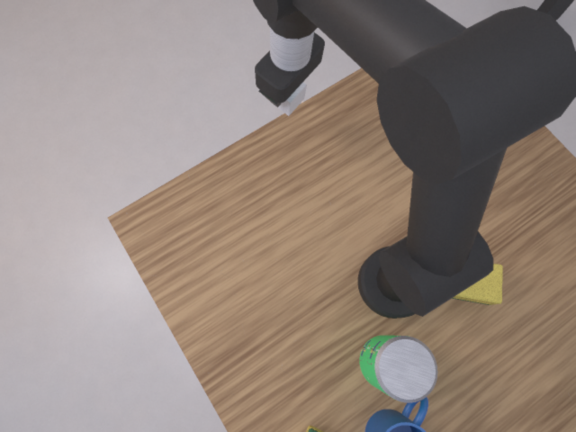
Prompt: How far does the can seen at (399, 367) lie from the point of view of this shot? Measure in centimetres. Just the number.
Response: 45.4

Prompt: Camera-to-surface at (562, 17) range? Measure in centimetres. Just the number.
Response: 190.5

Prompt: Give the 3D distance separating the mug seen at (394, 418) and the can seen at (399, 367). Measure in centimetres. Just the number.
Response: 8.0

